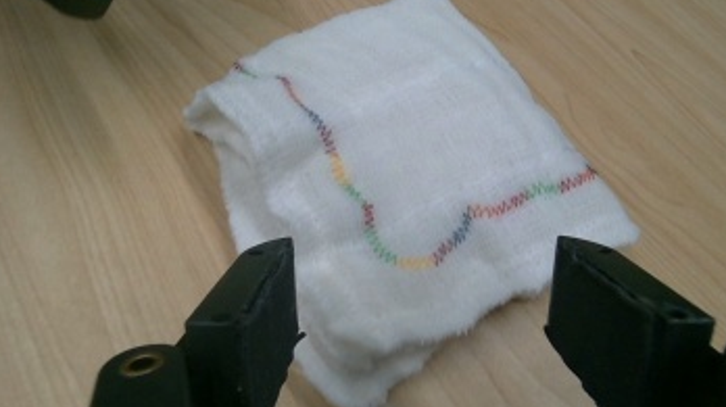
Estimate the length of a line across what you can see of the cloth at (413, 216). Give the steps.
Physical size ≈ 13.4 cm
Endpoints: (294, 36), (480, 316)
Size in pixels = √((480 − 294)² + (316 − 36)²) = 336 px
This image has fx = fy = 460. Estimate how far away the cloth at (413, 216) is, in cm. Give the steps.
Distance = focal length × physical size / size in pixels = 460 × 13.4 / 336 = 18.3 cm
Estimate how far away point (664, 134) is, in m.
0.227
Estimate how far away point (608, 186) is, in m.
0.194
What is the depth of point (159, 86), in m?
0.199
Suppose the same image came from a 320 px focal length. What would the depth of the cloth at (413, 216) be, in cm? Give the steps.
Distance = focal length × physical size / size in pixels = 320 × 13.4 / 336 = 12.8 cm
